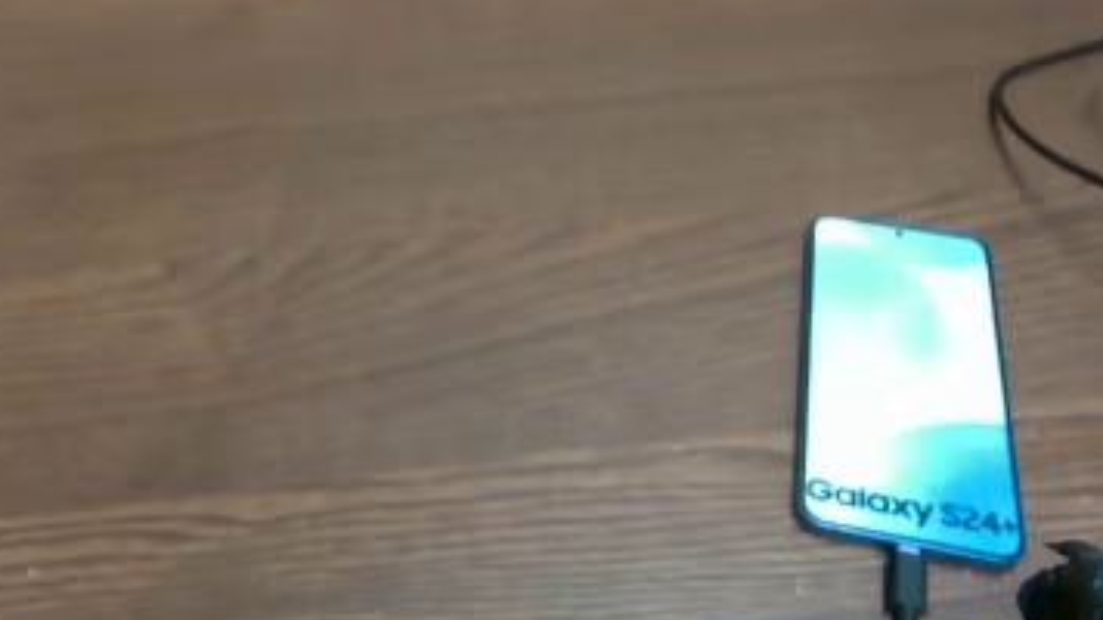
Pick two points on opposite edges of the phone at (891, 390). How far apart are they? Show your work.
Actual size ≈ 7.9 cm
Opposite edges: (800, 388), (1004, 394)
Size in the image = √((1004 − 800)² + (394 − 388)²) = 204 px
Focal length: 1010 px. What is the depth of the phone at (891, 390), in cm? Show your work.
Distance = focal length × actual size ÷ size in the image = 1010 × 7.9 ÷ 204 = 39.1 cm
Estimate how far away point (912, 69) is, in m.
0.538
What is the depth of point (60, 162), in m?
0.493
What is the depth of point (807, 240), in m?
0.451
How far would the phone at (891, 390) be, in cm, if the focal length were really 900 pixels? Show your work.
Distance = focal length × actual size ÷ size in the image = 900 × 7.9 ÷ 204 = 34.9 cm
